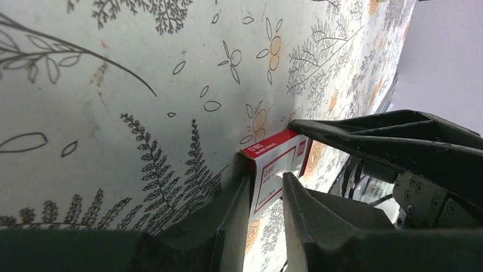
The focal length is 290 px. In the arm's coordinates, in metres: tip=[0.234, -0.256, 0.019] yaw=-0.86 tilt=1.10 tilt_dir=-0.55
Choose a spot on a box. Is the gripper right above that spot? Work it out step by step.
Box: pixel (276, 155)
Where the gripper would land: (261, 172)
Gap right in the image ≈ 0.015 m
Gap up in the image ≈ 0.002 m
Image right, in the arm's axes = (cos(yaw), sin(yaw)) = (cos(-0.86), sin(-0.86)) = (0.652, -0.758)
Image up, in the arm's axes = (-sin(yaw), cos(yaw)) = (0.758, 0.652)
Move = gap right * image right + gap up * image up = 0.015 * (0.652, -0.758) + 0.002 * (0.758, 0.652) = (0.011, -0.010) m
Goal = tip + move = (0.234, -0.256) + (0.011, -0.010) = (0.245, -0.266) m
Distance to move = sqrt(0.011^2 + (-0.010)^2) = 0.015 m
Lined up (within 0.02 m)? 0.015 < 0.02, so yes
